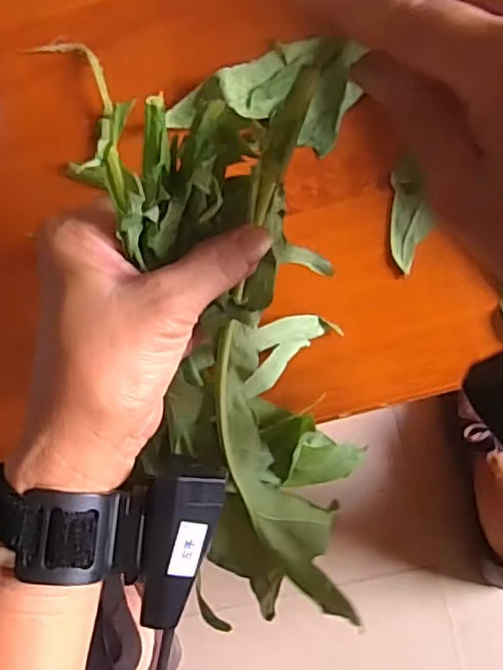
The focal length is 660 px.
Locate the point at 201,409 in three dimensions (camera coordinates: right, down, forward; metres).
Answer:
(-0.024, 0.036, 0.313)

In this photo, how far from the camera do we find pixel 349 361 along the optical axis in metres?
0.358

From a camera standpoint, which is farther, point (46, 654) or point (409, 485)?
point (409, 485)

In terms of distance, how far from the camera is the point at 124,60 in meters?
0.388

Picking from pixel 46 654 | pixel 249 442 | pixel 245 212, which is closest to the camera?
pixel 46 654

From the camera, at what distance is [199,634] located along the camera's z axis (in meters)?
0.746

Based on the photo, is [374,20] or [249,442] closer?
[374,20]

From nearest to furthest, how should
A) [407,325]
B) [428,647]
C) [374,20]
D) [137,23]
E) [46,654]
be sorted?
[374,20]
[46,654]
[407,325]
[137,23]
[428,647]

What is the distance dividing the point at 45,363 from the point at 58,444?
3.2 cm

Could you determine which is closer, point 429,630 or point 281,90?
point 281,90

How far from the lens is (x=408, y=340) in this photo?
355mm

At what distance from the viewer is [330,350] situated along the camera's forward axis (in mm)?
360

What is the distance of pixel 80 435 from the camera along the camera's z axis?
24.2 centimetres

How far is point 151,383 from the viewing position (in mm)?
254

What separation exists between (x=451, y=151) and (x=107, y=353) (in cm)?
13.6

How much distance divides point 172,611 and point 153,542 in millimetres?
32

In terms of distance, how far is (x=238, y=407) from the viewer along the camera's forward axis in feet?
1.029

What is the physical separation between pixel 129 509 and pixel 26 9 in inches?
12.10

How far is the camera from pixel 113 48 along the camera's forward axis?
0.389 metres

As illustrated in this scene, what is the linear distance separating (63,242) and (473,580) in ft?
2.176

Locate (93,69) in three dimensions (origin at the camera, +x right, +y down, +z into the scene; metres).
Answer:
(-0.091, -0.151, 0.385)

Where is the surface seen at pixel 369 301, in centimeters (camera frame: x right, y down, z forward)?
(6.3, -1.7, 36.1)

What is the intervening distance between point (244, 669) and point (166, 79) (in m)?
0.642
